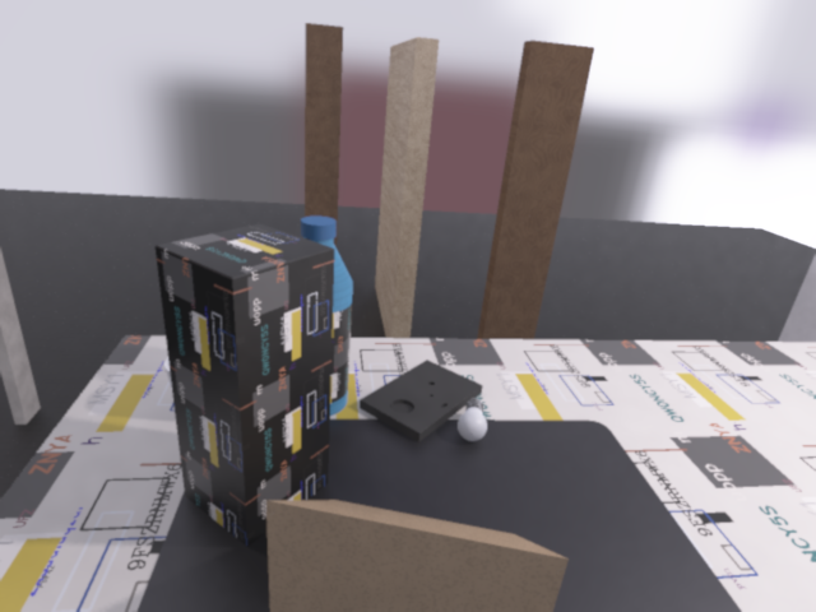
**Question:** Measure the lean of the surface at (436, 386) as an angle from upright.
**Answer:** 88 deg.

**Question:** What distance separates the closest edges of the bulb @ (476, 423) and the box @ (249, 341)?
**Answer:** 5 inches.

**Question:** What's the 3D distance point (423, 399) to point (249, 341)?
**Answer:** 10 inches.

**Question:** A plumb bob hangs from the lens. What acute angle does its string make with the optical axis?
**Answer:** 66 deg.

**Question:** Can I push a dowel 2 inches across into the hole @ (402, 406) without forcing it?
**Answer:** No.

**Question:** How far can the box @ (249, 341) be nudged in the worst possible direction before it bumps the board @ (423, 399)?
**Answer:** 4 inches.

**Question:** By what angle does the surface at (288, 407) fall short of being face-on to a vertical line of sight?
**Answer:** 90 deg.

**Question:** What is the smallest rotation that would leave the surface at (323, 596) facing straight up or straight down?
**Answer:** 90 deg.

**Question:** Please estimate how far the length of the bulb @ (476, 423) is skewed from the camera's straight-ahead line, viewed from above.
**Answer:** 9 deg.

